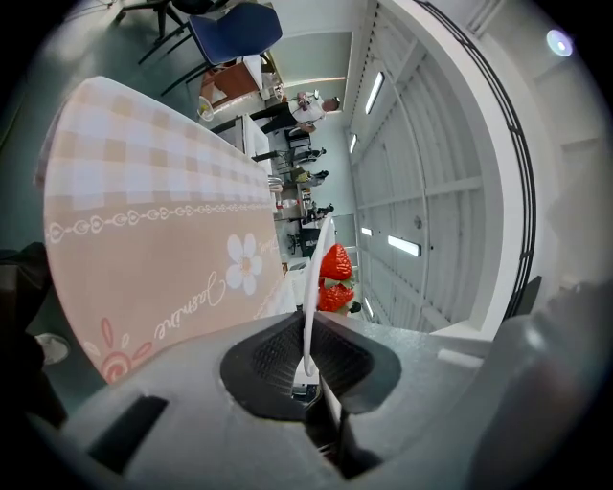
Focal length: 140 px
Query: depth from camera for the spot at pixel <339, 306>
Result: It's roughly 0.132 metres from the lens.
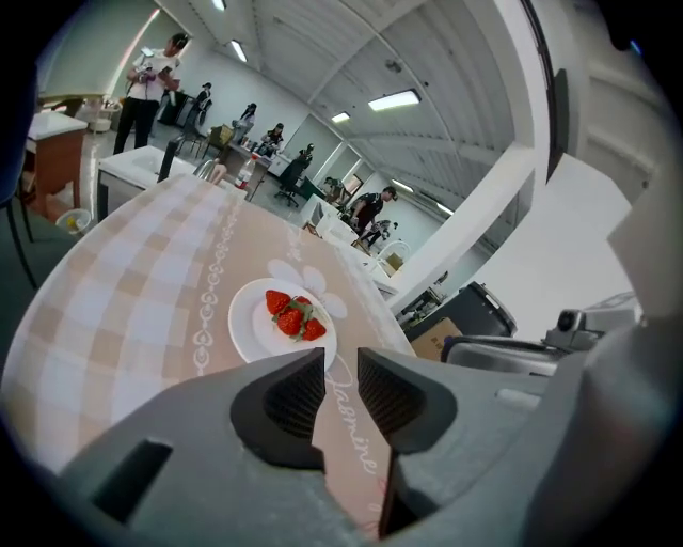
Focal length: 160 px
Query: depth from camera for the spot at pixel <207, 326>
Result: It's roughly 0.136 metres from the lens.
